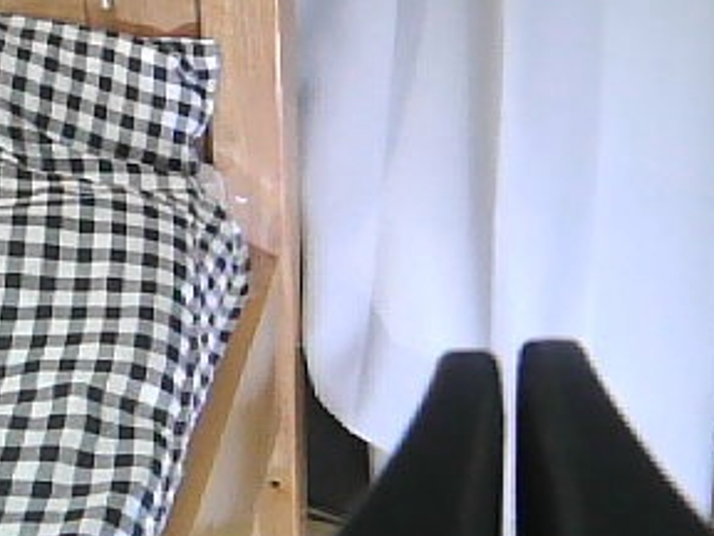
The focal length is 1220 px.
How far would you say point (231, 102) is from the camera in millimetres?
987

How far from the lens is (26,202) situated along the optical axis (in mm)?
849

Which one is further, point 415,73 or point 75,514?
point 415,73

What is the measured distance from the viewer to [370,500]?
93 millimetres

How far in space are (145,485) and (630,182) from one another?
1.746 ft

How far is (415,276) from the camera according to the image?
3.668ft

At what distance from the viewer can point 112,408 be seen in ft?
2.47

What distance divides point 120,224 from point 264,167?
0.654 feet

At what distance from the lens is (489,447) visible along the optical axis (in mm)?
98

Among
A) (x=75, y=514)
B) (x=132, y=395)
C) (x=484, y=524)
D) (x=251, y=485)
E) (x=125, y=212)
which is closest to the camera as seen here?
(x=484, y=524)

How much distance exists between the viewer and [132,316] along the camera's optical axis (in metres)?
0.80

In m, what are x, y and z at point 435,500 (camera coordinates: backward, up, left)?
(-0.091, -0.017, -0.006)

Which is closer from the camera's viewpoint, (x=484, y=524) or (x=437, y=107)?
(x=484, y=524)

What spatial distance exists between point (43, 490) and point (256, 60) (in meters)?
0.39

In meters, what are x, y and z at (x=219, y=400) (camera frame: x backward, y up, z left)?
(-0.915, -0.093, 0.096)

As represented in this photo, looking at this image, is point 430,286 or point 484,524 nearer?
point 484,524

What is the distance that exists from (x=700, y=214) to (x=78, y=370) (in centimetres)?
56.8

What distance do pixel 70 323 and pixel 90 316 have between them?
1.2 centimetres

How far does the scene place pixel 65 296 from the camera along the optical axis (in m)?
0.80

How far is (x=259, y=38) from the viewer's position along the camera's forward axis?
3.125 feet

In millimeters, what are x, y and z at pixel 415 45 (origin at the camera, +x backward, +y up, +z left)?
(-1055, 191, -49)

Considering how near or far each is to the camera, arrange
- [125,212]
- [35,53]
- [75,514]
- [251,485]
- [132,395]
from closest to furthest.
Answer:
[75,514] < [132,395] < [125,212] < [35,53] < [251,485]

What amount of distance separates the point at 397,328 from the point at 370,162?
6.06 inches
